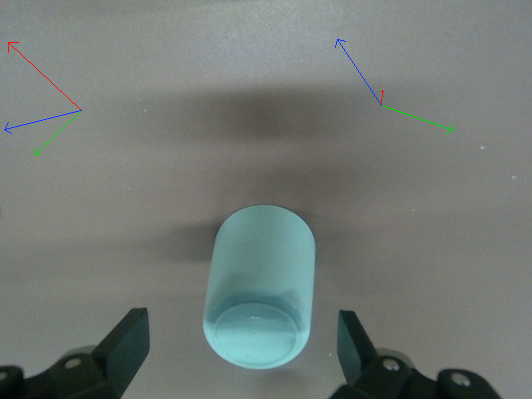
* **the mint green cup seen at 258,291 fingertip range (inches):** 0.7
